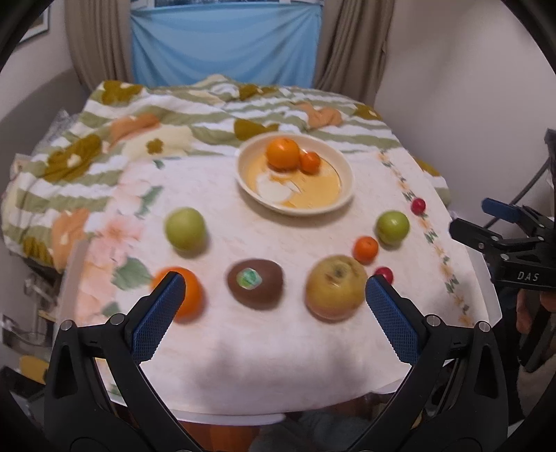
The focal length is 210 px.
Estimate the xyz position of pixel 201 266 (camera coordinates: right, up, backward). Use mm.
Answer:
(-94, -68, -251)

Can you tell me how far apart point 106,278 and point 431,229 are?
1.774 ft

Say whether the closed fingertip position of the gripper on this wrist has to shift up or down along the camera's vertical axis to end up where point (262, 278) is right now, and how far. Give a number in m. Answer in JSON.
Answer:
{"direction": "down", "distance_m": 0.032}

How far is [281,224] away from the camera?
304 mm

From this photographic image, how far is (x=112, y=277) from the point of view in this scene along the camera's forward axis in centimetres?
21.8

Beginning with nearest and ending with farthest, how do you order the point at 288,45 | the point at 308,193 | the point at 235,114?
the point at 308,193 < the point at 235,114 < the point at 288,45

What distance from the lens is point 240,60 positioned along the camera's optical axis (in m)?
1.20

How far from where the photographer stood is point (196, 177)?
1.148 feet

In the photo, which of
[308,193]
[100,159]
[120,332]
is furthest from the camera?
[100,159]

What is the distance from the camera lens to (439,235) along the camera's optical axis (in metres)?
0.32

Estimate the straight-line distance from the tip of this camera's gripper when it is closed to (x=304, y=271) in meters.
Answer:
0.14

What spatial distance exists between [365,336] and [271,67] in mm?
1600

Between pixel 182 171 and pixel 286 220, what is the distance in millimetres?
208

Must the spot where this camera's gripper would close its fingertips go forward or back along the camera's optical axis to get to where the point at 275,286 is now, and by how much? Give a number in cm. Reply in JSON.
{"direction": "forward", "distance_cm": 8.1}

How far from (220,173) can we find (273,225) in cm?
13.9

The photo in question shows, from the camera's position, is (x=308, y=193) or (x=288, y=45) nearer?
(x=308, y=193)

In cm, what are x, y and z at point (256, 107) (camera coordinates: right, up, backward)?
(-9.9, 50.7, -94.8)

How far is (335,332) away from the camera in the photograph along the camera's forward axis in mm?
213

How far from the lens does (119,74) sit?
0.91 m

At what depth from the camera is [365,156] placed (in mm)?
462

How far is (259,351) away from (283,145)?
0.30 metres

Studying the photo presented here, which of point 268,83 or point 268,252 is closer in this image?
point 268,252

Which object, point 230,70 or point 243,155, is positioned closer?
point 243,155

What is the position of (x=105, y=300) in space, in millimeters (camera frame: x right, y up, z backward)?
(-225, -116, -197)

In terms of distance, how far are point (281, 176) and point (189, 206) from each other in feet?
0.53

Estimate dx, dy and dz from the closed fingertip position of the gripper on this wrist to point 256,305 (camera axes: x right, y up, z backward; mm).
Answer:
(-23, -72, -98)

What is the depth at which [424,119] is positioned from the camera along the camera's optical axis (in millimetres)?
834
